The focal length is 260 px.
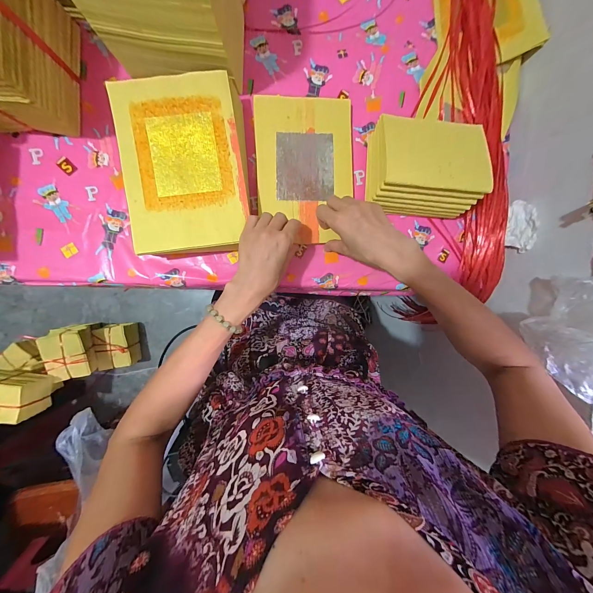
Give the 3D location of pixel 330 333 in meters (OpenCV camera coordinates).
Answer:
(0.066, 0.071, 0.502)

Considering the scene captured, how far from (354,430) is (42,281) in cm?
49.8

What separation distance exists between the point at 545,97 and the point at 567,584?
596mm

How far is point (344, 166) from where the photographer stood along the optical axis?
16.53 inches

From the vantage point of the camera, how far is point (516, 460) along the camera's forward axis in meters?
0.236

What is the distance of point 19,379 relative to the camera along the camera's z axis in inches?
31.27

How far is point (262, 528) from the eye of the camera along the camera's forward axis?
0.566 ft

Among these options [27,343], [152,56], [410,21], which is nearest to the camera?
[152,56]

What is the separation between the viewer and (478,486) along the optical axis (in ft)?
0.630

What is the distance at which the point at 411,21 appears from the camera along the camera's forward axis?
0.437m

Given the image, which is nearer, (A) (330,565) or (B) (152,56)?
(A) (330,565)

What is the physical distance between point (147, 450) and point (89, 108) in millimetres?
489

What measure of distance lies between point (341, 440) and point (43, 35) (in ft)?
1.929

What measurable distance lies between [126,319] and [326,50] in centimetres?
117.9

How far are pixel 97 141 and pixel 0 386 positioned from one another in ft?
2.720

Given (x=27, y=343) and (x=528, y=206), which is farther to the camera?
(x=27, y=343)

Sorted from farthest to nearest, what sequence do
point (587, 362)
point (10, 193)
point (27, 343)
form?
point (27, 343), point (10, 193), point (587, 362)

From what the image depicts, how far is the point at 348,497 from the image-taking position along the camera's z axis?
17.7 cm

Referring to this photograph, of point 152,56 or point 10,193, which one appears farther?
point 10,193

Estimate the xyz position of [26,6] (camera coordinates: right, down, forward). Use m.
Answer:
(-0.316, -0.339, 0.304)

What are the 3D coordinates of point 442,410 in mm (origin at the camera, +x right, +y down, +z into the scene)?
(343, 266, 609)

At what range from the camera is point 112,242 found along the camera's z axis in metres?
0.401

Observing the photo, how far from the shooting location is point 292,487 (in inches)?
7.62
